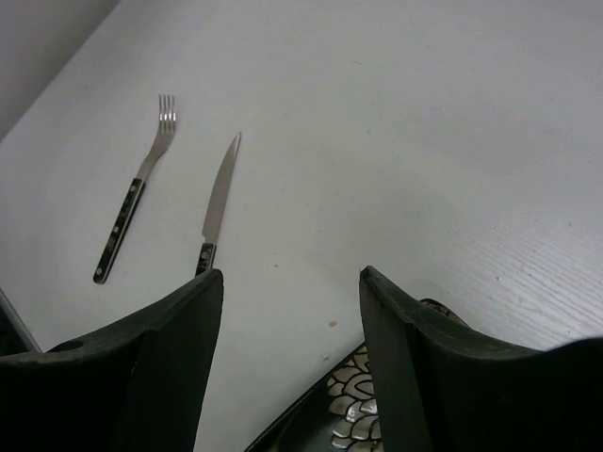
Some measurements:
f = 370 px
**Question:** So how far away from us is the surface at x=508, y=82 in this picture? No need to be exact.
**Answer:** 12 in or so.

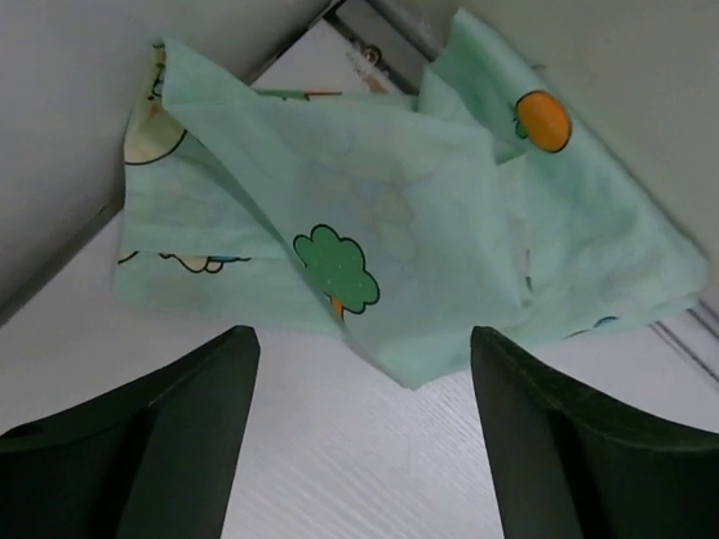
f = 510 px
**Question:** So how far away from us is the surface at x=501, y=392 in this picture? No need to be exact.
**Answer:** 4 in or so.

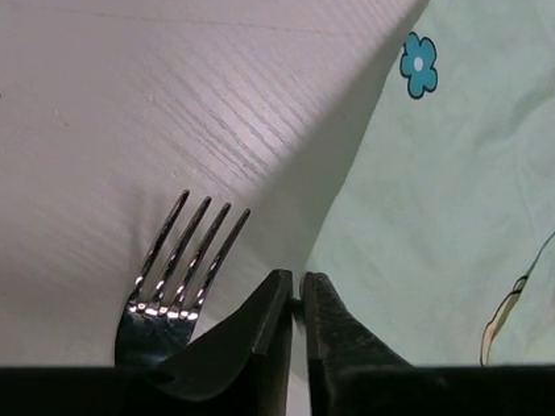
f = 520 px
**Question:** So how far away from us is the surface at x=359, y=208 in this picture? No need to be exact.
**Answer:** 8 in or so.

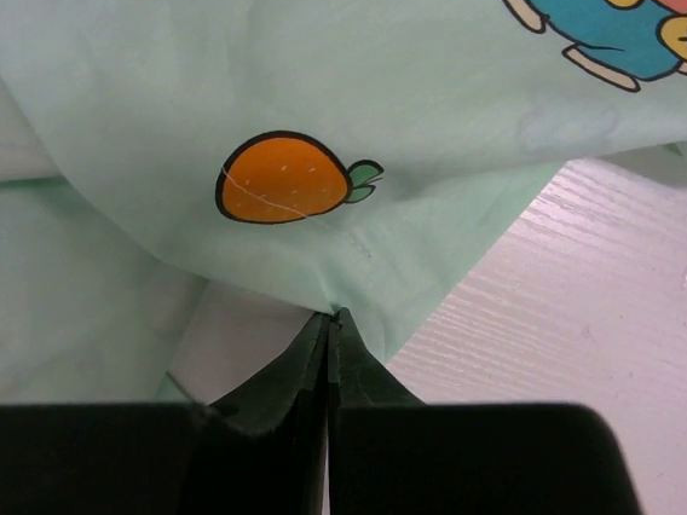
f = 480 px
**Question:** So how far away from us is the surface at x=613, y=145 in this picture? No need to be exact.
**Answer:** 5 in or so.

